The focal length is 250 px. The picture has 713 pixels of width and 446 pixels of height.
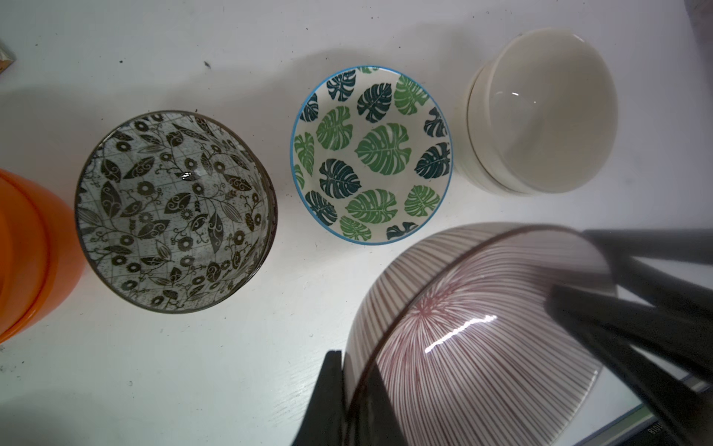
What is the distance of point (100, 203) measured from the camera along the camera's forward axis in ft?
0.522

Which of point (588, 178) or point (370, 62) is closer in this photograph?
point (588, 178)

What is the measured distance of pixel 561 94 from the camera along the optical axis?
213mm

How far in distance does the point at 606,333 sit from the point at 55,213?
296mm

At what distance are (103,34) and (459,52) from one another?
338mm

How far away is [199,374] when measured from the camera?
220 millimetres

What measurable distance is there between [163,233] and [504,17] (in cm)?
39.8

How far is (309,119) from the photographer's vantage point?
18.2 centimetres

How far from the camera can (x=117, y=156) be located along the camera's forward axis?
15.9 cm

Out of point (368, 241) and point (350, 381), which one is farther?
point (368, 241)

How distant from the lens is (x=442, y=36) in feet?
0.883

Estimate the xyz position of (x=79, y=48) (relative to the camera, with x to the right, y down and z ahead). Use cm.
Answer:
(-23.4, -13.8, 21.4)

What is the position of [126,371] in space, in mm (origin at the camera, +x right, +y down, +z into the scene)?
(-191, 120, 211)

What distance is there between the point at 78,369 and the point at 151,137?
0.196 m

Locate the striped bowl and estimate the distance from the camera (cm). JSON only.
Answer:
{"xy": [474, 327], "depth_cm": 13.3}

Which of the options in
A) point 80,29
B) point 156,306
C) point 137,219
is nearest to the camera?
point 156,306

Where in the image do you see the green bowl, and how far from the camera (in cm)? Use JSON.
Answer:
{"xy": [370, 154], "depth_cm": 22.8}

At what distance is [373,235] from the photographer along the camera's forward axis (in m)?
0.186

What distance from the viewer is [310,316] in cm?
23.7
